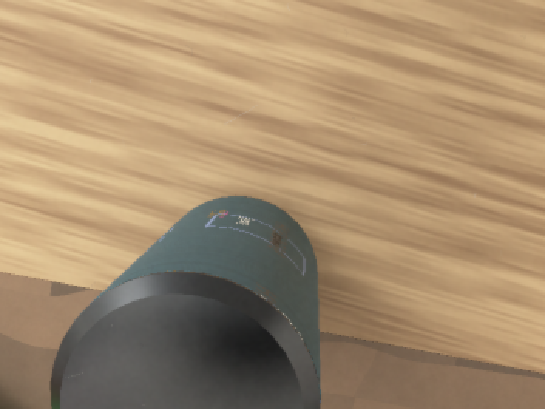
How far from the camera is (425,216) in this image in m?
0.26

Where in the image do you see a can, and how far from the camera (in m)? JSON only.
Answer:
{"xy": [198, 368], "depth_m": 0.148}

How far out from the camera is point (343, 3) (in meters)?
0.25

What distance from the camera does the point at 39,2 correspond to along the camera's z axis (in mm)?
257

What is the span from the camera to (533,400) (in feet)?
0.89

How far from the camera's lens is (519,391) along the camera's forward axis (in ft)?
0.89

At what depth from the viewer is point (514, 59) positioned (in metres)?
0.25

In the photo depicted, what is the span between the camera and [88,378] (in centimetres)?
15.0
